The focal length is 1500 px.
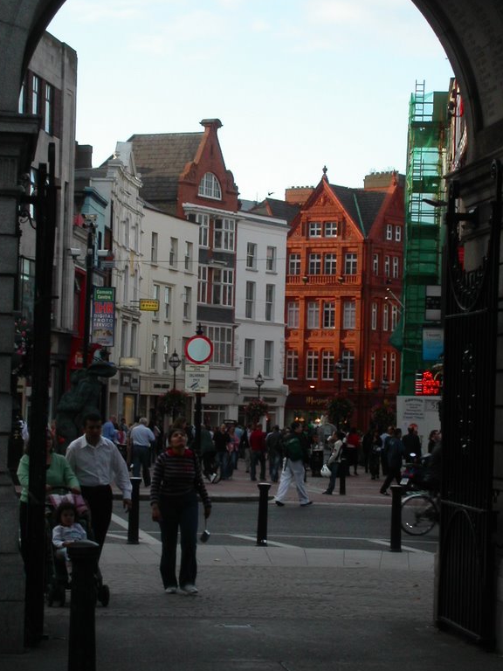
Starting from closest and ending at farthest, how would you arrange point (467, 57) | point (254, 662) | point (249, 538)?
1. point (254, 662)
2. point (467, 57)
3. point (249, 538)

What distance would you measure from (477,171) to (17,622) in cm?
509

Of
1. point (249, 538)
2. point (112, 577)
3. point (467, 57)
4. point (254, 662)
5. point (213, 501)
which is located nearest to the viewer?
point (254, 662)

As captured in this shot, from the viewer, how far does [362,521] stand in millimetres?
26286

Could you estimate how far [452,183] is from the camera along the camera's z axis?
39.5 feet

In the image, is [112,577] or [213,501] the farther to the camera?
[213,501]

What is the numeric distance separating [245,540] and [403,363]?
4149 centimetres

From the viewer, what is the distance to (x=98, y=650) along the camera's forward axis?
34.1 ft

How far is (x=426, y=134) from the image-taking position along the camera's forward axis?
63.4 meters

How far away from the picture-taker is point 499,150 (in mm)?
11352

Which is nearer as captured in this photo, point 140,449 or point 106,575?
point 106,575

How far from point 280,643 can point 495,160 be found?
3.85m

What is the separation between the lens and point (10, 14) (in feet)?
33.7

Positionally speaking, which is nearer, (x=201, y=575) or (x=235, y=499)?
(x=201, y=575)

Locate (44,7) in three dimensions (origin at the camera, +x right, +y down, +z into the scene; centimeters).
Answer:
(-158, -250, 1145)

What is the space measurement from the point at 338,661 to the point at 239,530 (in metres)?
12.8

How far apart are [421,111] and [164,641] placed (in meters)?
54.8

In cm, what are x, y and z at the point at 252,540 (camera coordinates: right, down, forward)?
(2, 287, 2098)

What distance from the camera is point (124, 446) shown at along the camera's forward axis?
1667 inches

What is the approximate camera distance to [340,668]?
32.4ft

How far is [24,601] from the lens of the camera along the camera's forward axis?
10040 mm

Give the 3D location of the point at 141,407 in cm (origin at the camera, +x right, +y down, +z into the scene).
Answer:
(-559, 365, 7577)

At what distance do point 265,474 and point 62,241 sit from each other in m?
11.7
